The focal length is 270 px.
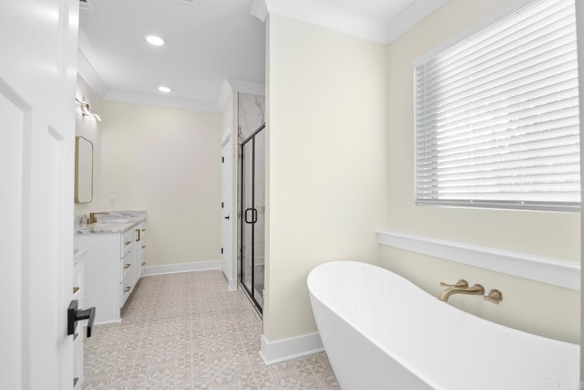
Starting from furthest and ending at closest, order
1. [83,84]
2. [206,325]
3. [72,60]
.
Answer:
[83,84] > [206,325] > [72,60]

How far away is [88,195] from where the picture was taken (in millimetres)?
3277

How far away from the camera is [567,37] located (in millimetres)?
1284

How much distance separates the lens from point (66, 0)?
2.27 ft

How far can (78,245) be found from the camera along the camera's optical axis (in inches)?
96.3

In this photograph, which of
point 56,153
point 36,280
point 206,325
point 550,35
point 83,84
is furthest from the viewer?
point 83,84

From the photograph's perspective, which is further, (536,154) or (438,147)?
(438,147)

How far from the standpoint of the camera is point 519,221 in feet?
4.78

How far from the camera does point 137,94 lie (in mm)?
3928

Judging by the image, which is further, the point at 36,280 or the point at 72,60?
the point at 72,60

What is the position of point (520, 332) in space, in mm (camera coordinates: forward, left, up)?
(1247, -1045, -630)

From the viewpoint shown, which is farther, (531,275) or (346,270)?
(346,270)

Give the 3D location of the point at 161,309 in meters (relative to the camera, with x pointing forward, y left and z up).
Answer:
(2.82, 1.35, -1.18)

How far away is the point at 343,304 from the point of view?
1.86 meters

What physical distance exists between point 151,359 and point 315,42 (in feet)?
8.65

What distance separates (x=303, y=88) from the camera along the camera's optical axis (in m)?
2.05

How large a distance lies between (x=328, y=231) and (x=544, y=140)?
1.37 metres

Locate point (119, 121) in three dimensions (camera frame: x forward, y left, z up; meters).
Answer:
(3.88, 2.45, 1.04)

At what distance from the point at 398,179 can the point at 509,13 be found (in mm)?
1205

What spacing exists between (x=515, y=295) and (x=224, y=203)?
351 cm

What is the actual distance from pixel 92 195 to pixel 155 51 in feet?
6.53

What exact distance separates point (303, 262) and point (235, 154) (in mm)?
1981

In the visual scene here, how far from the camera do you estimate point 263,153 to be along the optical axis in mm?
2820
